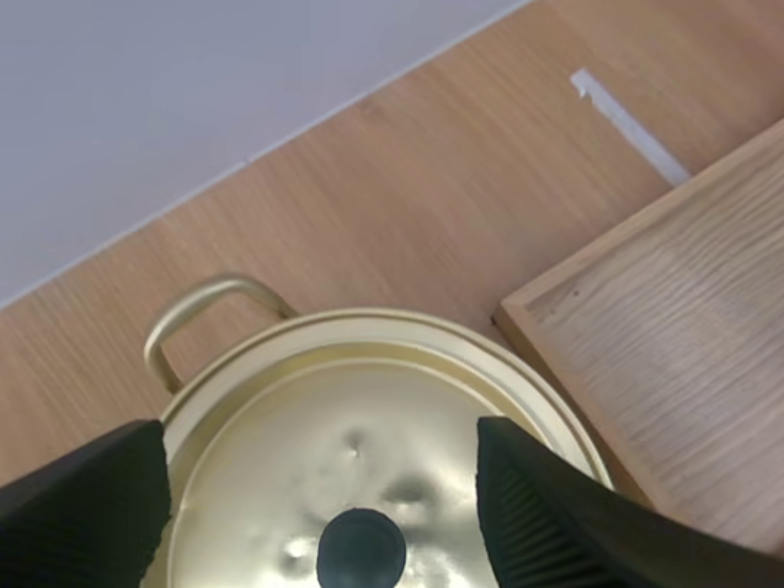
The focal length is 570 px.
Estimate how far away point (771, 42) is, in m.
0.33
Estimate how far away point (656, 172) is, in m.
0.30
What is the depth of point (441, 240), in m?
0.30
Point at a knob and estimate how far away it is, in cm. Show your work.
Location: (360, 561)
Endpoints: (318, 538), (399, 579)
Size in the image = √((399 − 318)² + (579 − 538)²) = 91 px
Real size ≈ 2.6 cm
Depth = focal length × real size ÷ size in the image = 570 × 2.6 ÷ 91 = 16.3 cm
